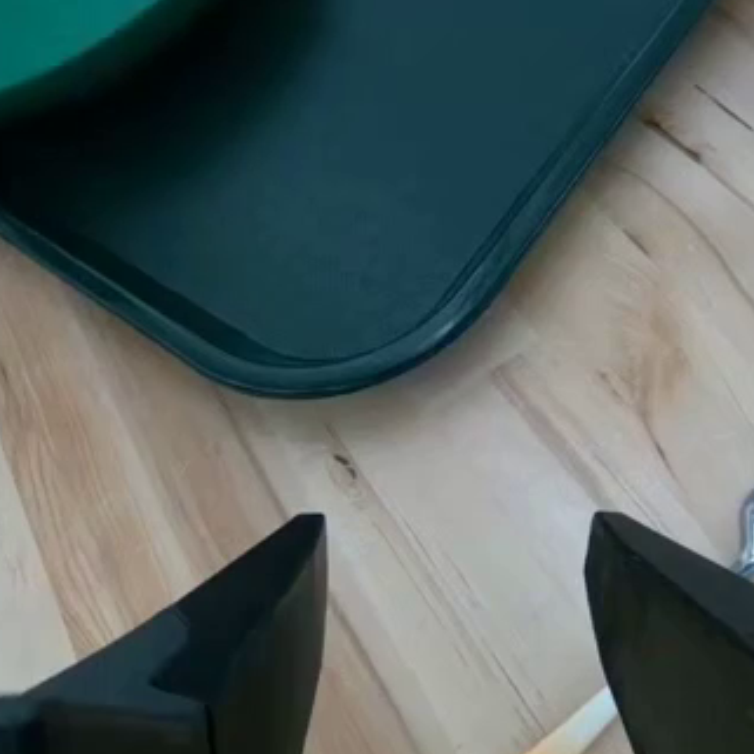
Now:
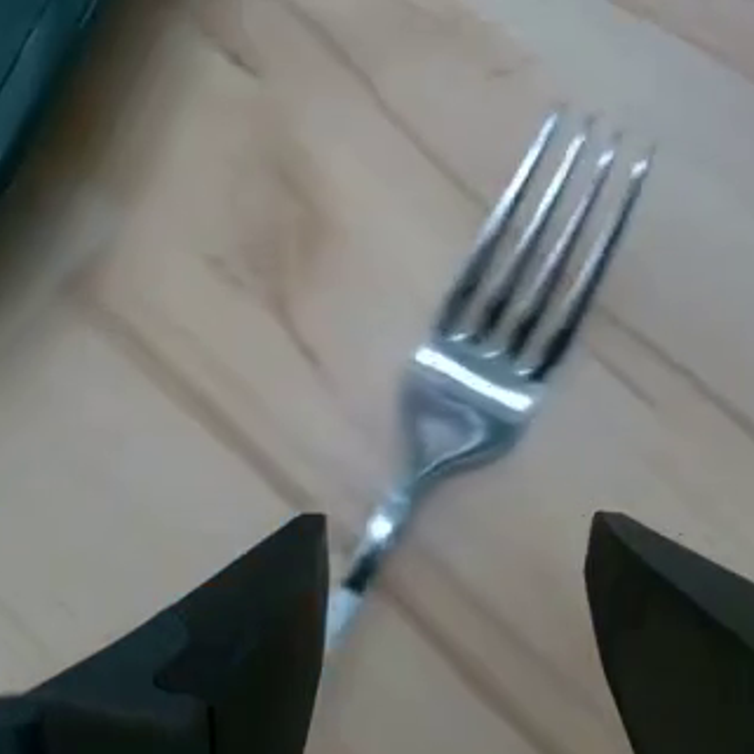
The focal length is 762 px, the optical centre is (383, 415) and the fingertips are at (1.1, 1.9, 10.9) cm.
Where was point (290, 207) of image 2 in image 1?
[660, 346]
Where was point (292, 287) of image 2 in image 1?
[655, 403]
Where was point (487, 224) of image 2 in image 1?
out of view
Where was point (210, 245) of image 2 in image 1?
[599, 363]
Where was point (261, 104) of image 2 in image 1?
[648, 271]
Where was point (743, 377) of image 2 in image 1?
out of view
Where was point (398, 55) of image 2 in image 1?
out of view
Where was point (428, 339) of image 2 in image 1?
out of view
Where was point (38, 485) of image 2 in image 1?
[461, 499]
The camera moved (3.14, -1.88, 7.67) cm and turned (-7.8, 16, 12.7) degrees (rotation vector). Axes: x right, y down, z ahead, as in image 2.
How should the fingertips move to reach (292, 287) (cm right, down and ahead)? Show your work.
Same point in image 1: (655, 403)
Lens distortion: small
Corrected for the turn = (655, 403) rotated by (7.8, -16, -12.7) degrees = (415, 268)
Shift in x = 415 − 292 = 123 px
Pixels from centre = 415 − 383 = 32 px
Depth = (focal length × move right − pixels from centre × move ahead) ÷ shift = (762 × 3.14 − 32 × 7.67) ÷ 123 = (2392.68 − 245.44) ÷ 123 = 2147.24 ÷ 123 = 17.5 cm
Right of the camera = (x − centre x) × depth ÷ focal length = (292 − 383) × 17.5 ÷ 762 = -2.1 cm
Down from the camera = (y − centre y) × depth ÷ focal length = (287 − 415) × 17.5 ÷ 762 = -2.9 cm
From the fingertips = (right, down, depth) − fingertips = (-2.1, -2.9, 17.5) − (1.1, 1.9, 10.9) = (-3.2, -4.8, 6.6) cm
Between the fingers? no
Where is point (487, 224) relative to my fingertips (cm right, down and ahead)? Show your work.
Same point in image 1: out of view, so can't triangulate
Depth by eye ≈ 16.9 cm
Right of the camera = (x − centre x) × depth ÷ focal length = (487 − 383) × 16.9 ÷ 762 = 2.3 cm
Down from the camera = (y − centre y) × depth ÷ focal length = (224 − 415) × 16.9 ÷ 762 = -4.2 cm
From the fingertips = (right, down, depth) − fingertips = (2.3, -4.2, 16.9) − (1.1, 1.9, 10.9) = (1.2, -6.1, 6.0) cm
Between the fingers? no
